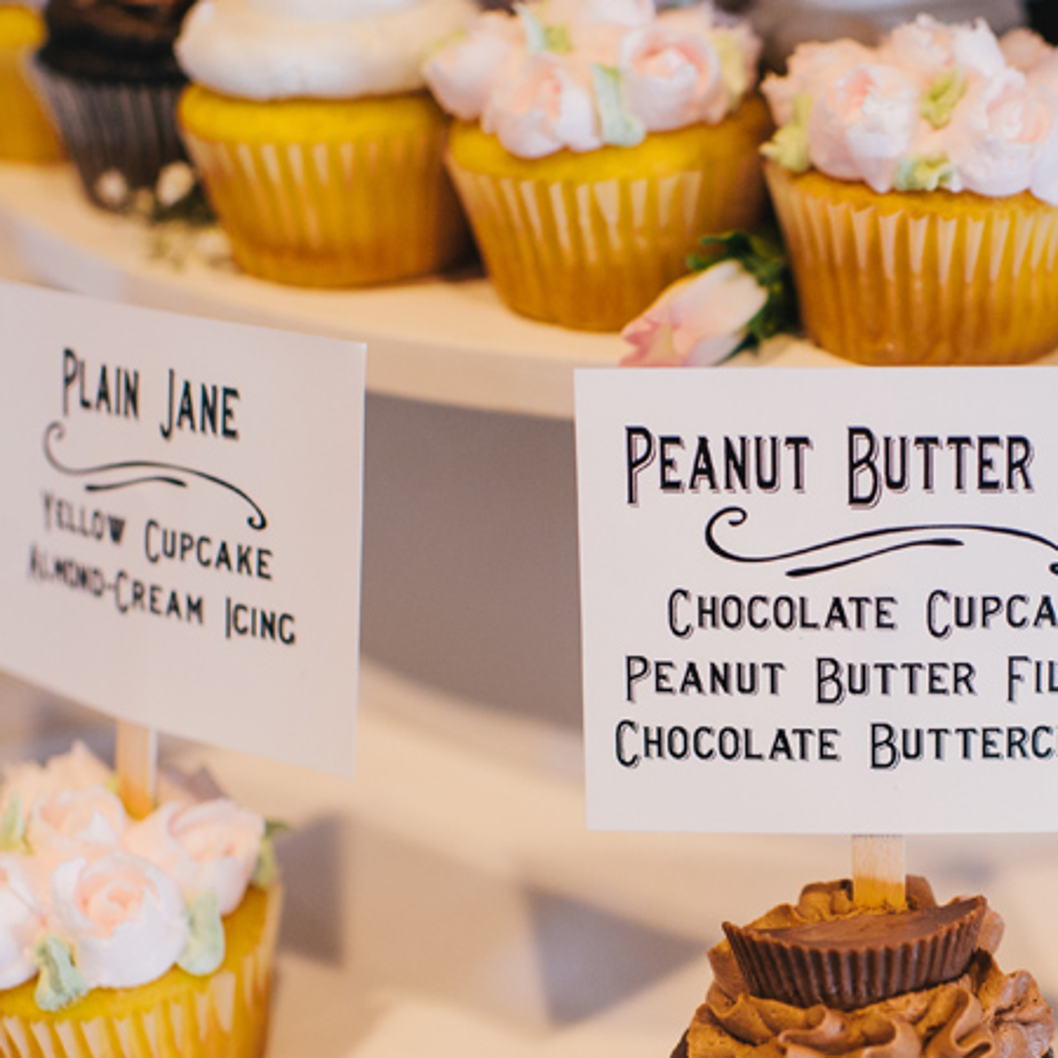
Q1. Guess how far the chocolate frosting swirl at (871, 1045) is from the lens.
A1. Around 42.3 cm.

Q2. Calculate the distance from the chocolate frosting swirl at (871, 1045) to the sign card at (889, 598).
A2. Around 8.1 cm.

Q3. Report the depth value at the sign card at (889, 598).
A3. Around 42.7 cm.

